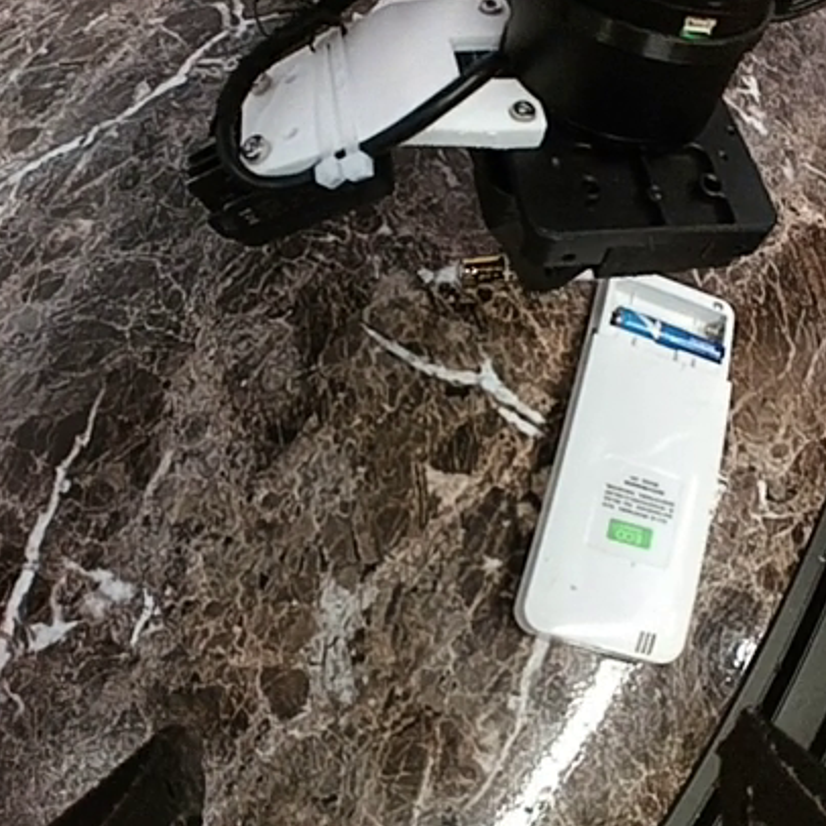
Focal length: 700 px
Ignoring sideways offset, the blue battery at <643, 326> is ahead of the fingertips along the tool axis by 16.8 cm.
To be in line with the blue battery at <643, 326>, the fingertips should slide 6.6 cm to the right.
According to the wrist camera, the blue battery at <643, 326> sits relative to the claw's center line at 1.2 cm up.
